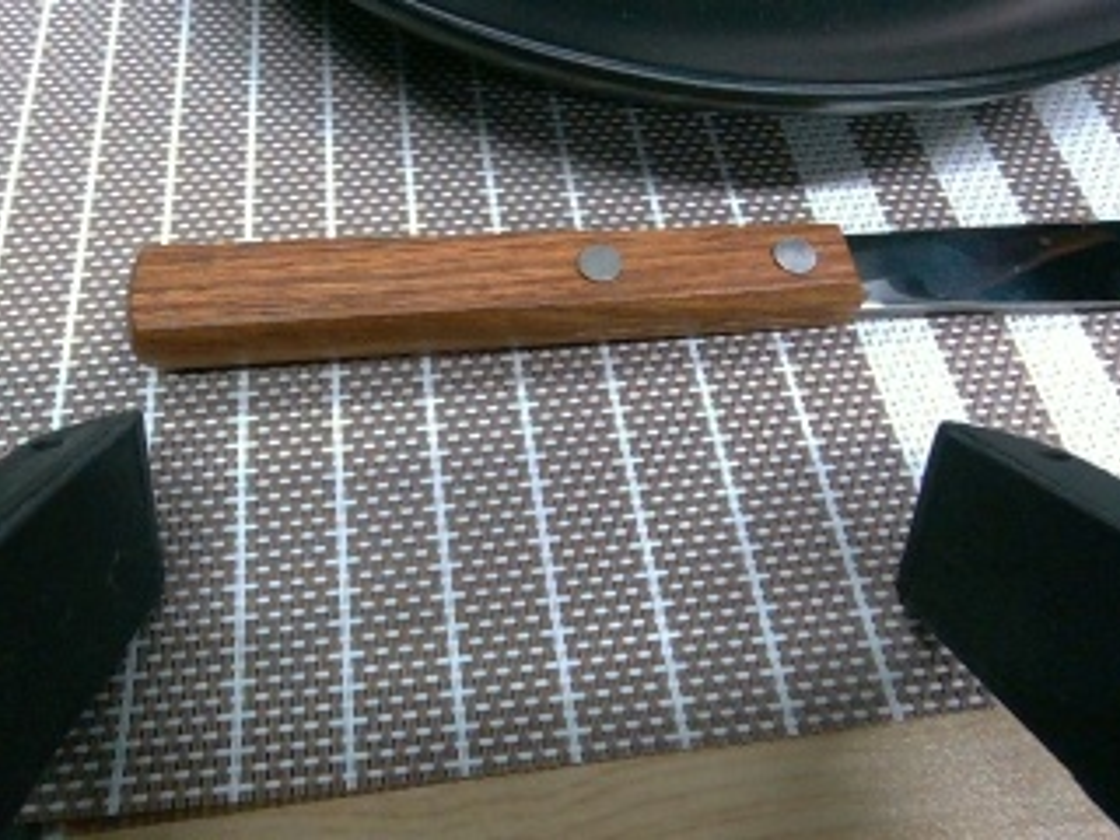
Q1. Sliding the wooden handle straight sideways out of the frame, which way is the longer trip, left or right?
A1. Right.

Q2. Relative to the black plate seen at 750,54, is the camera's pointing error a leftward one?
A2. Yes.

